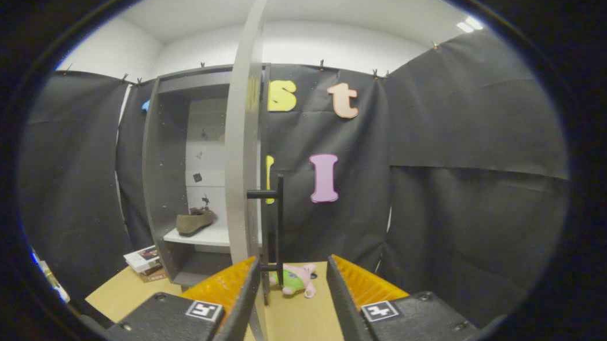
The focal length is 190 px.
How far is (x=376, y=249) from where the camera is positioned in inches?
39.58

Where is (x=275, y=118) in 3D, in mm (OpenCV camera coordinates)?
(-138, -313, 930)

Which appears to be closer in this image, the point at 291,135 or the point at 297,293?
the point at 297,293

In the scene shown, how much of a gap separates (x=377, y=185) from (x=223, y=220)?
821 millimetres

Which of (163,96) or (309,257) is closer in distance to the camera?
(163,96)

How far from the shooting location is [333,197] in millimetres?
963

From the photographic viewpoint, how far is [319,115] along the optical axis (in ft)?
3.133

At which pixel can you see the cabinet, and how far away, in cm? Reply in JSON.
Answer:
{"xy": [160, 172], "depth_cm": 49.6}

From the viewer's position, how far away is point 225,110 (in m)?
0.710

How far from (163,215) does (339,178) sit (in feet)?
2.747

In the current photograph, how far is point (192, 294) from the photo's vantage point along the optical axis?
0.073 meters

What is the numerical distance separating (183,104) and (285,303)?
1.025m

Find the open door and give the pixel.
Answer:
[243, 166]

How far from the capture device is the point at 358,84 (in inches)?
38.53

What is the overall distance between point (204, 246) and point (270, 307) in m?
0.440

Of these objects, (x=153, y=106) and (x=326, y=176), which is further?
(x=326, y=176)

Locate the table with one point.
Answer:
[296, 328]

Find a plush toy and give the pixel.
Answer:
(296, 281)

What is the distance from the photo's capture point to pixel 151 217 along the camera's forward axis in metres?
0.418

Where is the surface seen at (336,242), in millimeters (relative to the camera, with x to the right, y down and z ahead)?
(191, 459, 970)

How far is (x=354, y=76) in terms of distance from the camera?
0.978 m
